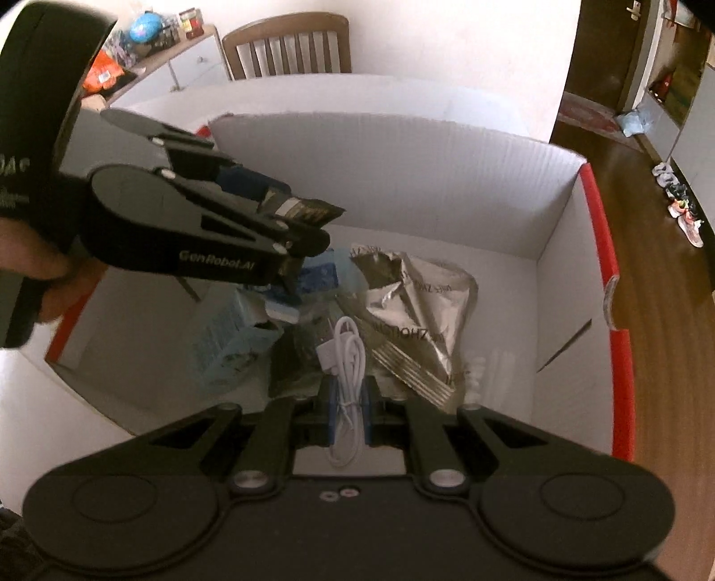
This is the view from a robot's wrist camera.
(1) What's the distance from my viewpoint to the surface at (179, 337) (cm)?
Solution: 22.8 cm
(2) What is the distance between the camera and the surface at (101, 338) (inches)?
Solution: 6.1 in
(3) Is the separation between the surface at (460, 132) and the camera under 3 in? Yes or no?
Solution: no
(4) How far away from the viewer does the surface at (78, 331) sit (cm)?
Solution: 13.6 cm
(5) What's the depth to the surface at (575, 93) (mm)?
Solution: 1580 mm
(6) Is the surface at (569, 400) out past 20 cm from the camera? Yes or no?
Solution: no
